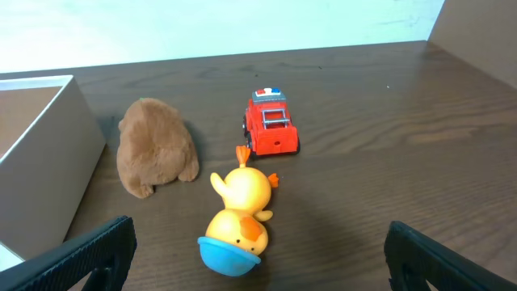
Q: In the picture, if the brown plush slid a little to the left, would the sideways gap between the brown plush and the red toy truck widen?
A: yes
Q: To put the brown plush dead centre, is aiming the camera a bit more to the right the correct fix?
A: no
